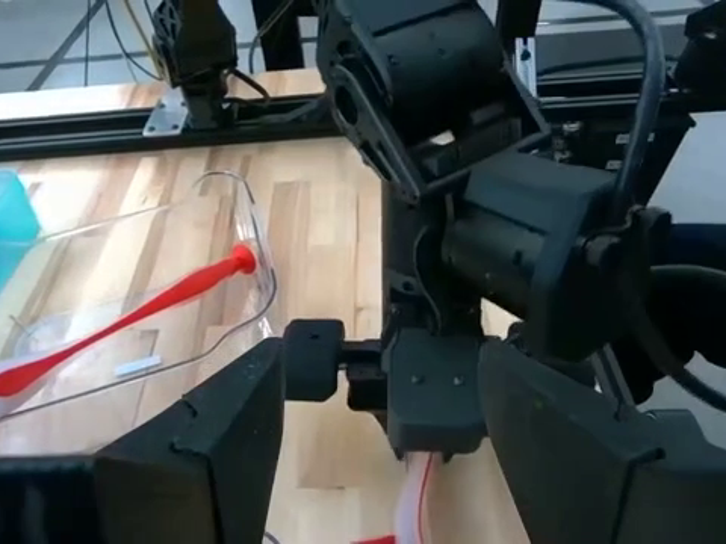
Depth-wise, which is further back, point 277,310 or point 230,499? Point 277,310
Kindly provide the distance between point 135,216 and point 230,499. Report lengths in centimetres. 53.5 cm
How far does the camera sit from point 24,470, in centimetres? 3.4 cm
